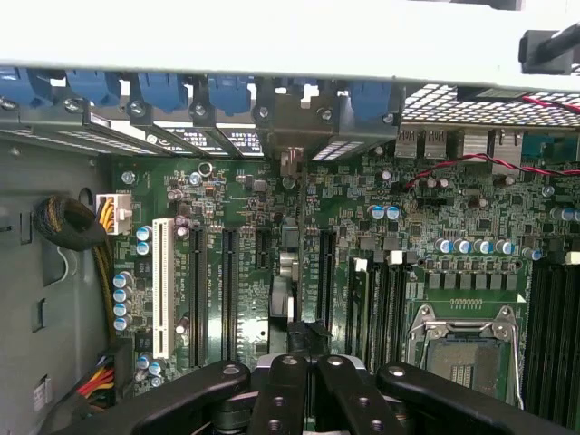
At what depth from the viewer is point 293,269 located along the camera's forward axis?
0.572ft

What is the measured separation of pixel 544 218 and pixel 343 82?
7.97 inches

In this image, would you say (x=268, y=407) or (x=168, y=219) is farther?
(x=168, y=219)

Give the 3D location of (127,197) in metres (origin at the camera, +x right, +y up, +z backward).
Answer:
(-0.098, 0.015, -0.215)

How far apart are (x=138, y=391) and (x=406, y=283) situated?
0.613 ft

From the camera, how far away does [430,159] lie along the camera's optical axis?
22.6cm

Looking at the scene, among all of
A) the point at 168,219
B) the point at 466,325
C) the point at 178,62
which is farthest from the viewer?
the point at 466,325

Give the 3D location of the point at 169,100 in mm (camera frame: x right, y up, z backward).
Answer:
(-35, 36, -105)

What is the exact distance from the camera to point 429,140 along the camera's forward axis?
0.694 feet

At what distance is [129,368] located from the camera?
0.721 feet

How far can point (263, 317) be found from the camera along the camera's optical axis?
232 mm

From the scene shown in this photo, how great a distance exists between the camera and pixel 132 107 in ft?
0.370

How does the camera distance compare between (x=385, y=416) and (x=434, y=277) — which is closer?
(x=385, y=416)

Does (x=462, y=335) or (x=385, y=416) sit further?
(x=462, y=335)

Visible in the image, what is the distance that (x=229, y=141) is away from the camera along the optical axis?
155mm

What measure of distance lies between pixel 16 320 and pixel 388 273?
0.198 meters

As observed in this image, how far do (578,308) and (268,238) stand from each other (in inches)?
8.37

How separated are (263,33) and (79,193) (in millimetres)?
170

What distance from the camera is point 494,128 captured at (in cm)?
19.4

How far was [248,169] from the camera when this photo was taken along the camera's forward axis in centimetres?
22.4

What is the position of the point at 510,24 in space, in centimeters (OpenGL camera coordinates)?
(4.8, 4.2, -7.6)

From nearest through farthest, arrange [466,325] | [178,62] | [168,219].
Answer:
[178,62], [168,219], [466,325]
